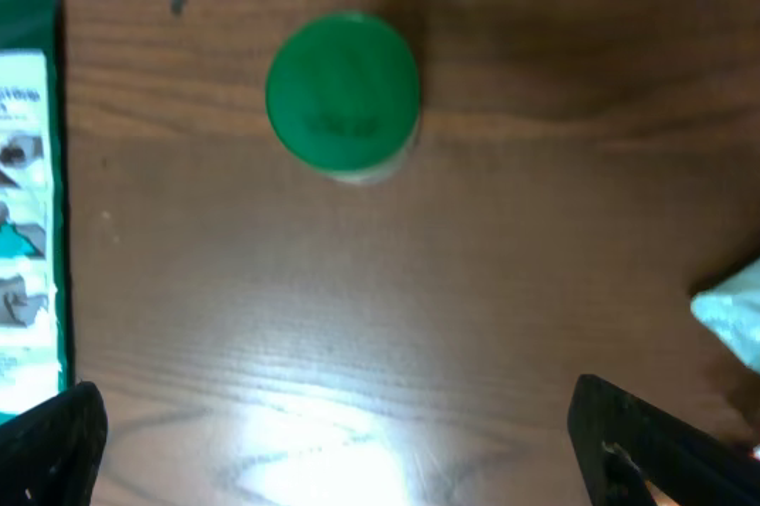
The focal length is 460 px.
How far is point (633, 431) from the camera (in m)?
0.07
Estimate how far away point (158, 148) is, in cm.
29.7
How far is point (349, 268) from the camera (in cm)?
28.2
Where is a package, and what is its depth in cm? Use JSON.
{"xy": [740, 309], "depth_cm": 22.9}
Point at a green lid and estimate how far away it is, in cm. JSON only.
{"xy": [343, 97], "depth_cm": 19.1}
